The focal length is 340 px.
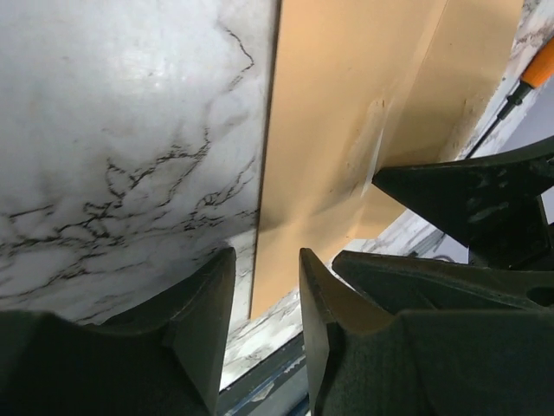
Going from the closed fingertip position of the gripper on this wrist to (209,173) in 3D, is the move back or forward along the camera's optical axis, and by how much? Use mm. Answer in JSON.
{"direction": "back", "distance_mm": 38}

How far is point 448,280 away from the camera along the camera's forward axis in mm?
134

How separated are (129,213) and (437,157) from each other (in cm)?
19.3

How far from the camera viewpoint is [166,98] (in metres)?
0.084

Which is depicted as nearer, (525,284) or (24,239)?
(24,239)

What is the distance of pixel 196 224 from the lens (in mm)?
122

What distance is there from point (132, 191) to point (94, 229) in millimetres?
14

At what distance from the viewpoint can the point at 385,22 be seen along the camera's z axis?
130 mm

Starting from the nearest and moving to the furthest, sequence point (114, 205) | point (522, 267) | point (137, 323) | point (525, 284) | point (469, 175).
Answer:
point (137, 323) < point (114, 205) < point (525, 284) < point (522, 267) < point (469, 175)

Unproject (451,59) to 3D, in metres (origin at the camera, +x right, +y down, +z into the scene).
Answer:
(0.090, -0.080, 0.177)

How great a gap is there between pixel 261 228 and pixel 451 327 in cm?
12.5

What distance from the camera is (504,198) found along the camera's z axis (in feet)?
0.644

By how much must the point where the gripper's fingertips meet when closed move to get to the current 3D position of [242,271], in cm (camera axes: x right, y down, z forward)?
(-1.2, 1.1, 2.2)

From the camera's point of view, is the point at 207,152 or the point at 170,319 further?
the point at 207,152

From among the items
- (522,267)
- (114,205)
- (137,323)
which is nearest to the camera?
(137,323)

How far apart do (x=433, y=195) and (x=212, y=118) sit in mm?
164

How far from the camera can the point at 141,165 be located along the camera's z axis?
9.1cm

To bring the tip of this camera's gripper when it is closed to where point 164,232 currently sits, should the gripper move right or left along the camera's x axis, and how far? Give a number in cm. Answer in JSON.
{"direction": "left", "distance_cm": 3.2}

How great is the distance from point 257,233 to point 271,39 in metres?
0.086

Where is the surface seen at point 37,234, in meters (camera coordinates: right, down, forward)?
(-0.058, 0.005, 0.081)

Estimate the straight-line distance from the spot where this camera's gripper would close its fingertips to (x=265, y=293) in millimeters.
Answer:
66

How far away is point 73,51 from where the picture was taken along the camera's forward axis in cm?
6.4

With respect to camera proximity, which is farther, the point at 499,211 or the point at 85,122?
the point at 499,211

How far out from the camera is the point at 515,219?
20.0 centimetres

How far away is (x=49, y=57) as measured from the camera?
6.2 centimetres

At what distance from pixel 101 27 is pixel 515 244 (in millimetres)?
213

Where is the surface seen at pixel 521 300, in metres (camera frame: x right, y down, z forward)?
(0.085, 0.031, 0.118)
